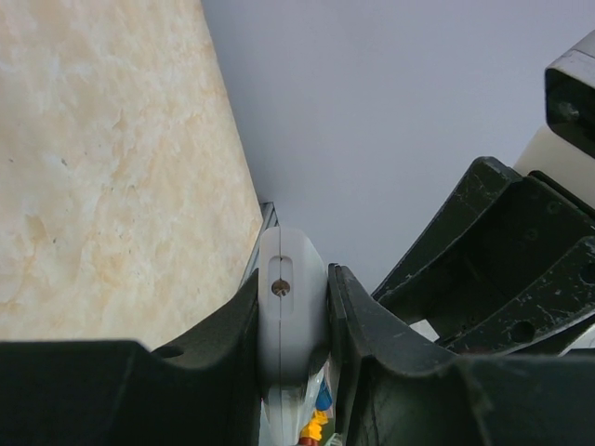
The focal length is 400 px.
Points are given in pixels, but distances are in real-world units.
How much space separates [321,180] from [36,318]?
0.576m

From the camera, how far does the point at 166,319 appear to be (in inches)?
16.57

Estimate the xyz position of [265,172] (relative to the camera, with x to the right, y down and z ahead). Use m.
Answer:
(-0.063, -0.099, 0.788)

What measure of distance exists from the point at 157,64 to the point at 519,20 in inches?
20.30

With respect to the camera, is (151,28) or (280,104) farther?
(280,104)

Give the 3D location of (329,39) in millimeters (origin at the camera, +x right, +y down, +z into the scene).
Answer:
(51, -291, 633)

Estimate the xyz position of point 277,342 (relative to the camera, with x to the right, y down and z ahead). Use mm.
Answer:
(-5, 31, 104)

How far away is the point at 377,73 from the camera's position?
653mm

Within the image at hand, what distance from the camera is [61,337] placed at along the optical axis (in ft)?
0.942

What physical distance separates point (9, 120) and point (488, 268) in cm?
30.1

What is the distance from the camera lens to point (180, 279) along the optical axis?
45.6 cm

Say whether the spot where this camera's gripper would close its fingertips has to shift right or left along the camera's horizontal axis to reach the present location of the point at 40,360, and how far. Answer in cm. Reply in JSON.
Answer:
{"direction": "left", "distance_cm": 2.3}

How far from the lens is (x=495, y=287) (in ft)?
0.605

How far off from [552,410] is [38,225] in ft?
1.038

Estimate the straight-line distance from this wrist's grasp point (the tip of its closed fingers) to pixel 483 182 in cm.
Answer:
9.4

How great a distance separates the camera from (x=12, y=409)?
0.030m

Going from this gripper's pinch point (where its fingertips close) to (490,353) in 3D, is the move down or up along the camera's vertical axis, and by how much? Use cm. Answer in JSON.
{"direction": "down", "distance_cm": 3.3}

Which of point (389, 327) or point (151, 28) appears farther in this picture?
point (151, 28)

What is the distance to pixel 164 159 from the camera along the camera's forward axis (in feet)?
1.452

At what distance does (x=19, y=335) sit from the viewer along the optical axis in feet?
0.837

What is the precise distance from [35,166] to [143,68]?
0.609ft

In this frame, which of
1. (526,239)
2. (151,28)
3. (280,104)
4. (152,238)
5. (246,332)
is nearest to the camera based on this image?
(246,332)

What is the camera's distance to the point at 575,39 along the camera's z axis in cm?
58.4

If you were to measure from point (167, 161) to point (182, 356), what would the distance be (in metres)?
0.410

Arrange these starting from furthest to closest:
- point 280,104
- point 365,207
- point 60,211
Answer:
point 365,207 → point 280,104 → point 60,211

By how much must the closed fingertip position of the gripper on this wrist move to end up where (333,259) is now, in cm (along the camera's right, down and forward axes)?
(7.7, 6.2, 74.2)

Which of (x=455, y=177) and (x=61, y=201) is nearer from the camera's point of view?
(x=61, y=201)
